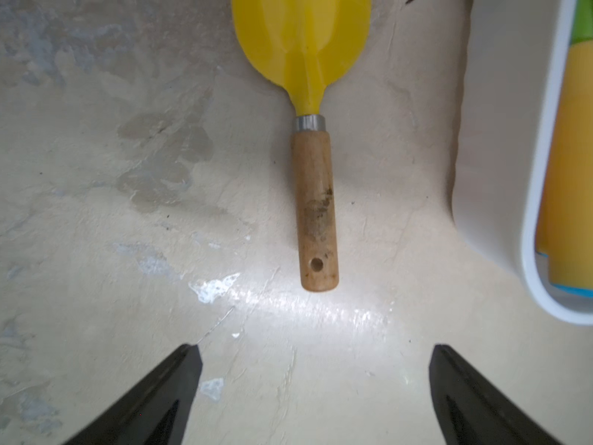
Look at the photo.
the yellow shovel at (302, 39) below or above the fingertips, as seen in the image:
Above.
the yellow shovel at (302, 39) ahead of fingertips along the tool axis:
82 mm.
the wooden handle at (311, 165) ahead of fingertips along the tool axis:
62 mm.
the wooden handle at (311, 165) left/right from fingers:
Left by 2 mm.
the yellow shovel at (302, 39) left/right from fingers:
Left by 7 mm.
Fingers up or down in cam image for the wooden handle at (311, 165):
Up.
